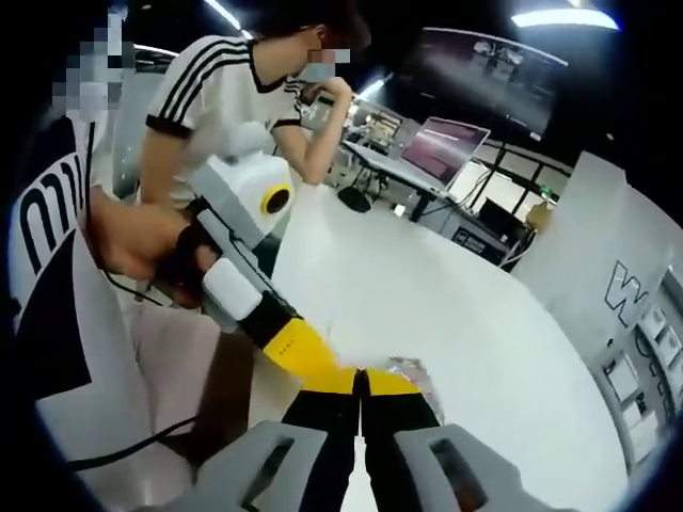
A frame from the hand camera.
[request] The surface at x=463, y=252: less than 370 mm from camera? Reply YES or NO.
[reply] NO
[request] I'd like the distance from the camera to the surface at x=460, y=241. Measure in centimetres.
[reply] Maybe 218.1 cm.
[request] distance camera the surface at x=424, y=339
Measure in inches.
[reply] Depth: 9.9 in.
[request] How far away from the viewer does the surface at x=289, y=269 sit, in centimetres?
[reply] 24.6 cm, roughly.
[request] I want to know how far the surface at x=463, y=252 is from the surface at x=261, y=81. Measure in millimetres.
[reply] Around 775 mm, point to point.
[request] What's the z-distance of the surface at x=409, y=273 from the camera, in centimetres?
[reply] Around 37.8 cm.
